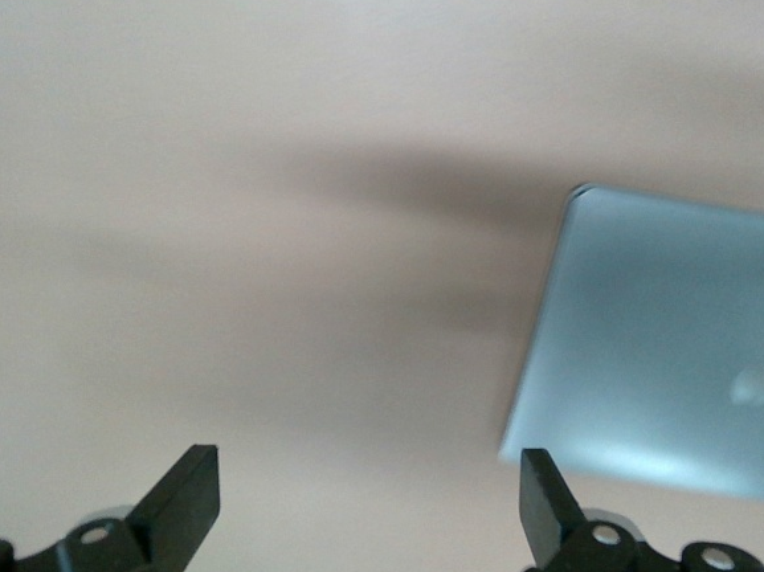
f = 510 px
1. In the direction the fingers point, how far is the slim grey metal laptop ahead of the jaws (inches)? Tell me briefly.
7.0 inches along the approach axis.
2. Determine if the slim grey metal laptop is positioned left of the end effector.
no
